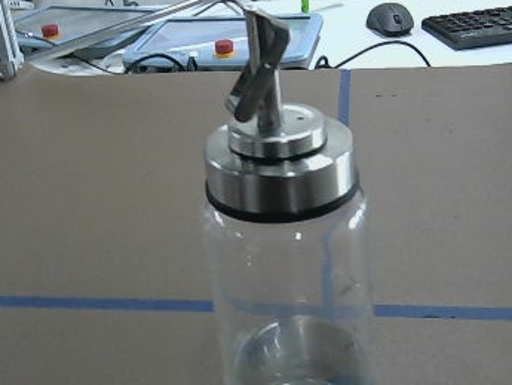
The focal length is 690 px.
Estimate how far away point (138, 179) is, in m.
0.561
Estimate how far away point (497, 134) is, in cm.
58.5
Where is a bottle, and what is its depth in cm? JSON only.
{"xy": [285, 204], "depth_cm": 21.2}
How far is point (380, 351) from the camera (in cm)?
37.1
